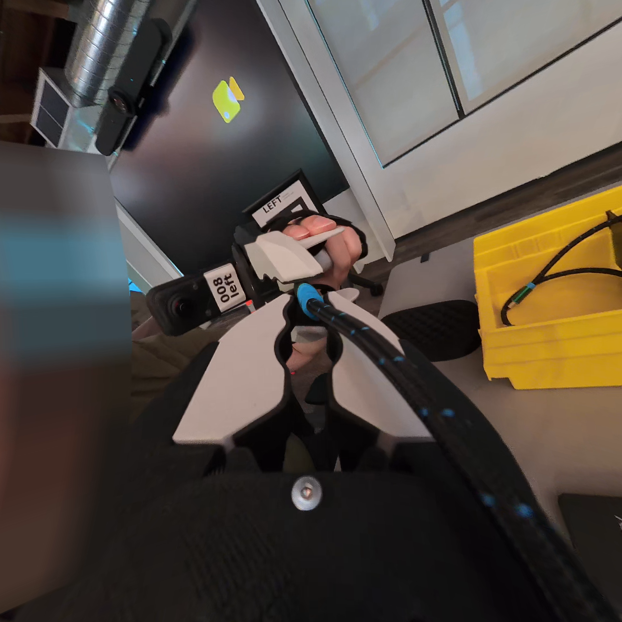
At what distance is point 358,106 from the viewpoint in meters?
2.358

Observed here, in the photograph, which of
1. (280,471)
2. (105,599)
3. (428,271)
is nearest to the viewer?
(105,599)

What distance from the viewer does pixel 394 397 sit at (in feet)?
0.244

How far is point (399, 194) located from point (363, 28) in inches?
50.83

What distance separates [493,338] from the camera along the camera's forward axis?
250 mm

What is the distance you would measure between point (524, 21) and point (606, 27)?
47.3 centimetres

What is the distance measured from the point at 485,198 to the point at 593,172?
2.193 ft

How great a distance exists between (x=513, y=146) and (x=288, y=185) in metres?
2.305

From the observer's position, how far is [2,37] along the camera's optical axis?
6.981 ft

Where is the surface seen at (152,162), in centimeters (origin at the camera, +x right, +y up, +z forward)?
(-99.9, 93.9, 164.7)

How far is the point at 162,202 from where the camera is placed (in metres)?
1.809

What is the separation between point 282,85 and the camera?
1.165 m

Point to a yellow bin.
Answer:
(545,322)

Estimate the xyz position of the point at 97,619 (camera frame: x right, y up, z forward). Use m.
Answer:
(-0.030, -0.044, 0.037)

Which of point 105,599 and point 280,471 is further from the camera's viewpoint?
point 280,471

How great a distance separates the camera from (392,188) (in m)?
2.584

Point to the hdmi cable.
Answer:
[397, 363]

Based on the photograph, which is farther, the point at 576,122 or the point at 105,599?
the point at 576,122

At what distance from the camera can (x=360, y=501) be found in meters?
0.049
